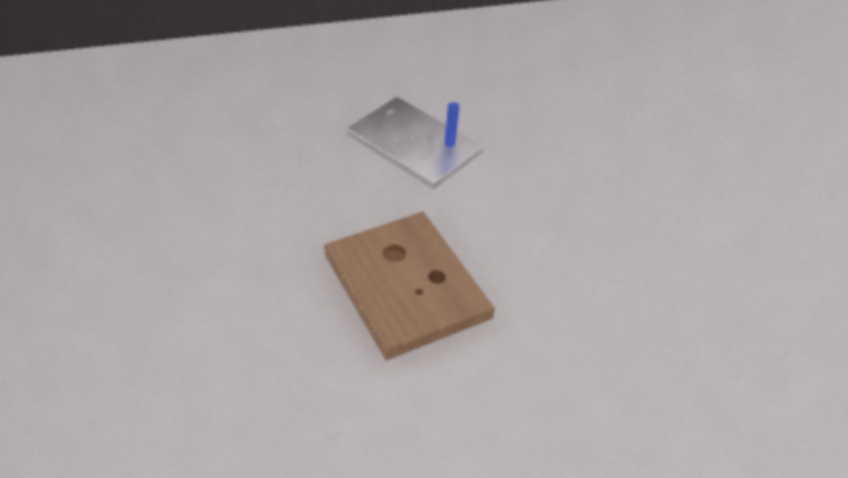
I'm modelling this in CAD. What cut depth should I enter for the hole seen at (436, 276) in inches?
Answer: Approximately 0.4 inches.
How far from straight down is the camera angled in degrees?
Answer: Approximately 43 deg.
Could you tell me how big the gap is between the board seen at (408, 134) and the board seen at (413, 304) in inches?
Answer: Approximately 1.6 inches.
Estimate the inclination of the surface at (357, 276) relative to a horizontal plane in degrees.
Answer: Approximately 0 deg.
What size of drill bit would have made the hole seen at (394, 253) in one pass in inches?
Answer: Approximately 0.7 inches.
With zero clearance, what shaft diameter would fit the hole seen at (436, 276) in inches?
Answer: Approximately 0.5 inches.
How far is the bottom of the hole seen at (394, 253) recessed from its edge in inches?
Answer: Approximately 0.3 inches.
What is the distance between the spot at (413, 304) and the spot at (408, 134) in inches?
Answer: Approximately 7.9 inches.
